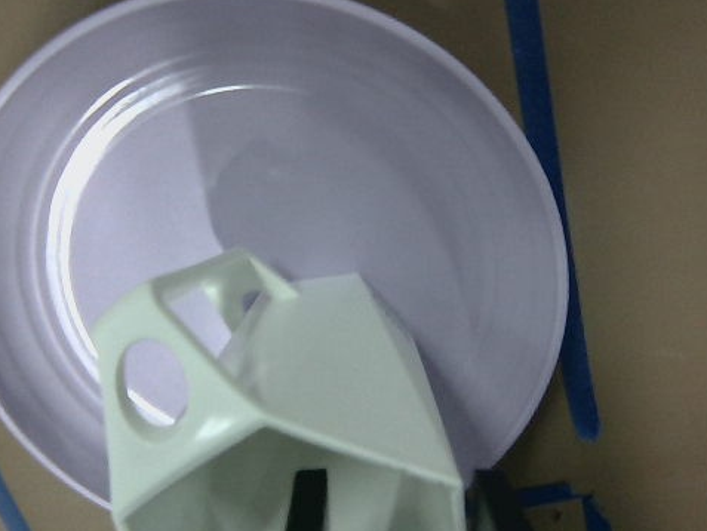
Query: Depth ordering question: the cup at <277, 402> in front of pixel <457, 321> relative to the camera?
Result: Yes.
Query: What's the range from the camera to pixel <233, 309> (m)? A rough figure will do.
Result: 0.21 m.
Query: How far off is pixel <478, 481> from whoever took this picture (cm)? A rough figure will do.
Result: 16 cm.
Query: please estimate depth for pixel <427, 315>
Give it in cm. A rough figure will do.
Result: 24 cm.
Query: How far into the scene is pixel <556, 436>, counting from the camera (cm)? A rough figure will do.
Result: 27 cm.
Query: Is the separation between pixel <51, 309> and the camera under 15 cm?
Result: No.
